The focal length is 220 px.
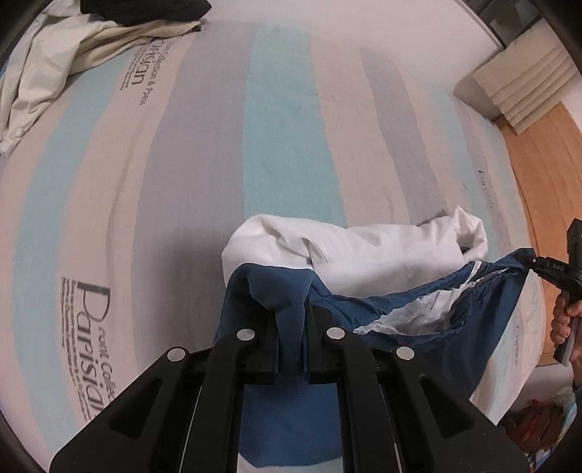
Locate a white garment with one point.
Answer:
(364, 251)

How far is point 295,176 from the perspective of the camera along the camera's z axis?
314 mm

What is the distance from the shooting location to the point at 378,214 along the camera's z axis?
0.329 m

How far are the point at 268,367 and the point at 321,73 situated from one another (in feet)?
1.758

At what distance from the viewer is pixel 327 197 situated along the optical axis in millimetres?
315

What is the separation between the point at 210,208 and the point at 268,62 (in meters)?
0.353

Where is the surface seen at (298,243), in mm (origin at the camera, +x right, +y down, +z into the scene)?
(11, 5, 238)

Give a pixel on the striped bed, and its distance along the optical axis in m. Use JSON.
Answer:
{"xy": [284, 127], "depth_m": 0.337}

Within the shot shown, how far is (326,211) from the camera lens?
309 mm

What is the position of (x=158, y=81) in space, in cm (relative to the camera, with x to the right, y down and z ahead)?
(-24.3, -29.7, 29.1)

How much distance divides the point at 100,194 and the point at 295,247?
28.1 cm

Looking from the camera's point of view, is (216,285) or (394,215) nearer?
(216,285)

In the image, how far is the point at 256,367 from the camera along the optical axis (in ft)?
0.219

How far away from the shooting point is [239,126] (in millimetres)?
317

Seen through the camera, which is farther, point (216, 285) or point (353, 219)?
point (353, 219)

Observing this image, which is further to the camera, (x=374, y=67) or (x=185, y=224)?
(x=374, y=67)

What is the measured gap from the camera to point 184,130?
290 millimetres

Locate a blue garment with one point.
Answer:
(429,313)

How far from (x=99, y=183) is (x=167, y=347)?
0.798 ft

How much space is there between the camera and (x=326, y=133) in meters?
0.352
